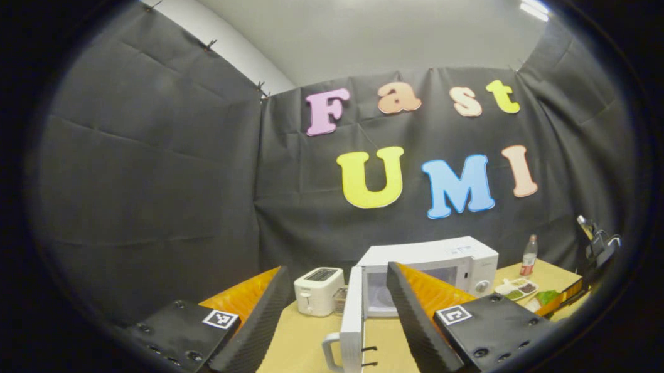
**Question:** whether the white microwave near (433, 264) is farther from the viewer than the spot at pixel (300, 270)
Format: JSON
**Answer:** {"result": false}

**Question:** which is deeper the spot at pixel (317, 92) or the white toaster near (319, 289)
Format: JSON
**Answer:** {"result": "spot at pixel (317, 92)"}

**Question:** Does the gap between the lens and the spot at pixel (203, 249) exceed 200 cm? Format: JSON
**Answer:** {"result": false}

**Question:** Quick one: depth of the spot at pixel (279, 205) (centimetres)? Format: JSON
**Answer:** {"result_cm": 110.7}

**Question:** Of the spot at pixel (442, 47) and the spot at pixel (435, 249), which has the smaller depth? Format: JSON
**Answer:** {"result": "spot at pixel (435, 249)"}

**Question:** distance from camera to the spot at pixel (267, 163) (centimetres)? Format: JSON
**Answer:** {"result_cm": 120.3}

